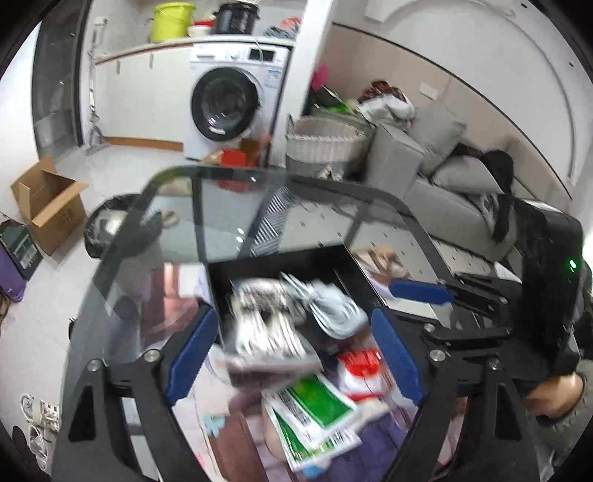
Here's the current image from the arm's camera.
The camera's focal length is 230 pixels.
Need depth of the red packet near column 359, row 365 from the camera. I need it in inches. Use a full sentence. Looking through the camera, the red packet near column 359, row 365 is about 9.0 inches away.
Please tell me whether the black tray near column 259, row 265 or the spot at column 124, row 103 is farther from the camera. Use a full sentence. Of the black tray near column 259, row 265 and the spot at column 124, row 103, the more distant from the viewpoint is the spot at column 124, row 103.
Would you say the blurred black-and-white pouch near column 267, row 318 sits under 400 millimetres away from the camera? Yes.
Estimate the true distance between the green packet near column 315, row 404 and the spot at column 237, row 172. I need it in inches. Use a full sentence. A straight line from the green packet near column 315, row 404 to the spot at column 237, row 172 would be 20.2 inches long.
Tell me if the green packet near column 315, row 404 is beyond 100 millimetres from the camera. Yes.
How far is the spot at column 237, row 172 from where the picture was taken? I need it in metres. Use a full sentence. The depth of the spot at column 237, row 172 is 0.534 metres.
